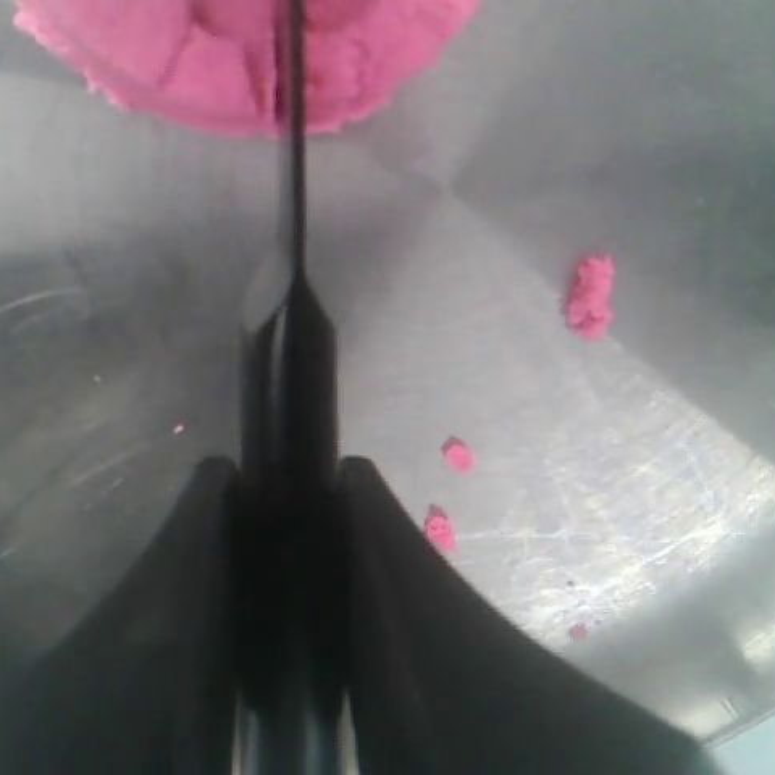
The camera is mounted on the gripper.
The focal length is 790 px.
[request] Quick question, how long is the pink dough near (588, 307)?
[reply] 15 millimeters
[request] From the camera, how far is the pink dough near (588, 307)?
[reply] 144 millimeters
